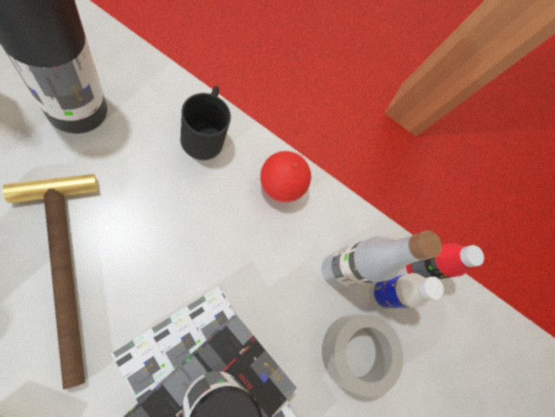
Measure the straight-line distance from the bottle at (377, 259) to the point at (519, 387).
44.1 cm
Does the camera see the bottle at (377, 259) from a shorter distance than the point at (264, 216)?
yep
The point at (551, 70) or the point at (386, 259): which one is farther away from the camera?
the point at (551, 70)
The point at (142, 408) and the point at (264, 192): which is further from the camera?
the point at (264, 192)
